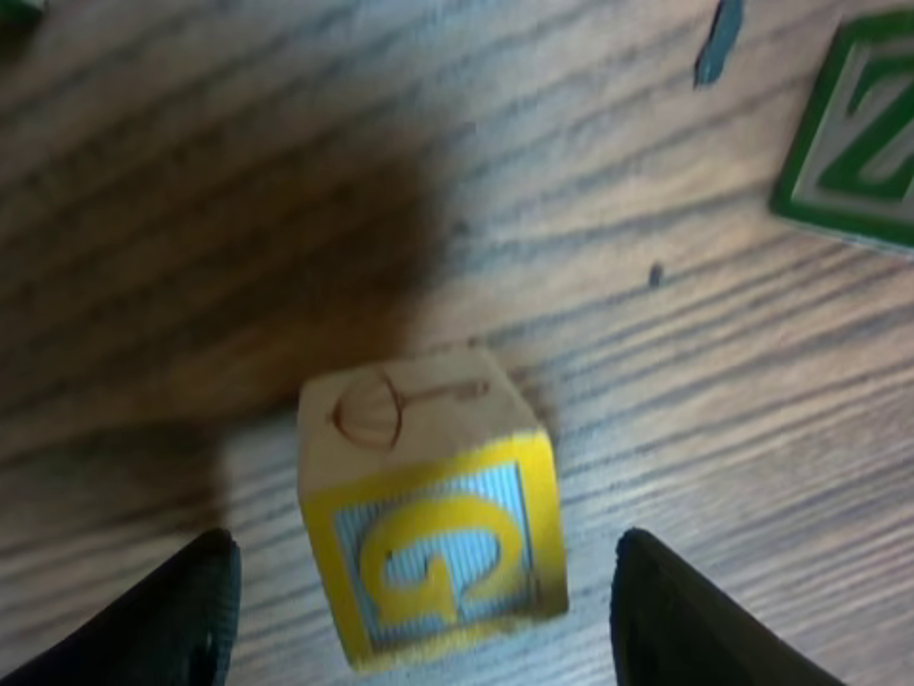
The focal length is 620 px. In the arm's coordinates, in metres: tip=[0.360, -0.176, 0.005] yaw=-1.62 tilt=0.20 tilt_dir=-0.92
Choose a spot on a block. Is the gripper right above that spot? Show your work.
Block: pixel (429, 492)
Spot straight below the gripper: (410, 563)
Gap right in the image ≈ 0.000 m
Gap up in the image ≈ 0.024 m
Image right, in the arm's axes = (cos(yaw), sin(yaw)) = (cos(-1.62), sin(-1.62)) = (-0.049, -0.999)
Image up, in the arm's axes = (-sin(yaw), cos(yaw)) = (0.999, -0.049)
Move = gap right × image right + gap up × image up = 0.000 × (-0.049, -0.999) + 0.024 × (0.999, -0.049) = (0.024, -0.001) m
Goal = tip + move = (0.360, -0.176) + (0.024, -0.001) = (0.384, -0.177) m
Length of the move = √(0.024² + (-0.001)²) = 0.024 m
Lined up (within 0.02 m)? 0.024 ≥ 0.02, so no
